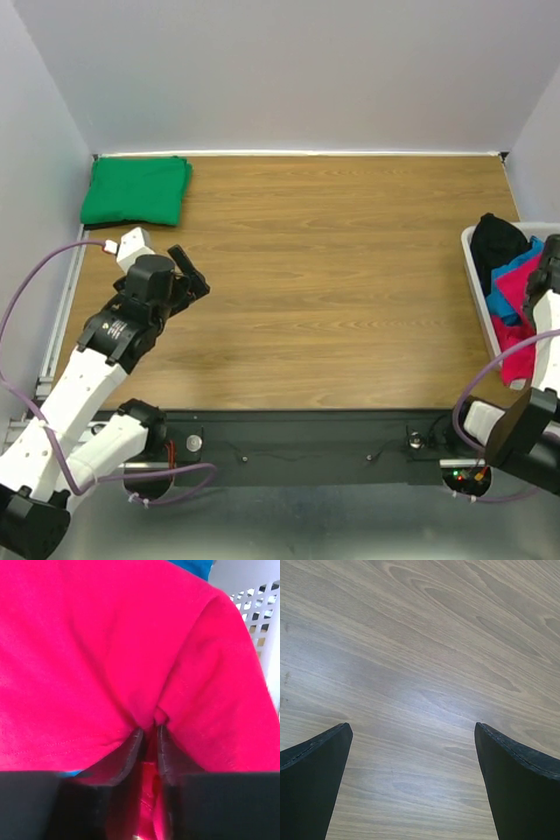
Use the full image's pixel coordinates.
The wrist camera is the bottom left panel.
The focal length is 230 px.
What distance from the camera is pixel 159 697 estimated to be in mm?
144

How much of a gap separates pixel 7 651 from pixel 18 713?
0.125 feet

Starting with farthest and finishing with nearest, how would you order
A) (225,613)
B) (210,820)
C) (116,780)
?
(225,613)
(116,780)
(210,820)

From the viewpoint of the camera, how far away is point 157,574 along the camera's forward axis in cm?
13.6

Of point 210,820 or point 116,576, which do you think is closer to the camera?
point 210,820

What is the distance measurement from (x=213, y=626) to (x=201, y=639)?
1.0cm

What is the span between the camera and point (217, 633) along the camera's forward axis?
0.14 meters

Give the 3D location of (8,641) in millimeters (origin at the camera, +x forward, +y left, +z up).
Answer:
(144, 78, 35)

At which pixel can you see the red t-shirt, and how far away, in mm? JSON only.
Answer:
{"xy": [88, 647], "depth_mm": 145}

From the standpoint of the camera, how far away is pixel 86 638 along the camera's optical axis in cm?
14.4

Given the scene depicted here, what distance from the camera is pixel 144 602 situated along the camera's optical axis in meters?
0.14

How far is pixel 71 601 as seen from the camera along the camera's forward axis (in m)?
0.14

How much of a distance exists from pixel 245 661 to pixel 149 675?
58mm

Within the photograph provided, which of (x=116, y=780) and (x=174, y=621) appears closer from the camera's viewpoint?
(x=116, y=780)

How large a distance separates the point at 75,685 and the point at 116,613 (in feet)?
0.17

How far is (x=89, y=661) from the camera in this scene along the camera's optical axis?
0.14m

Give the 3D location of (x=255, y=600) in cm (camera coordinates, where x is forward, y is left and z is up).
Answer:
(18.8, -9.8, 8.5)

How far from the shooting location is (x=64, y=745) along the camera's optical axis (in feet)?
0.49
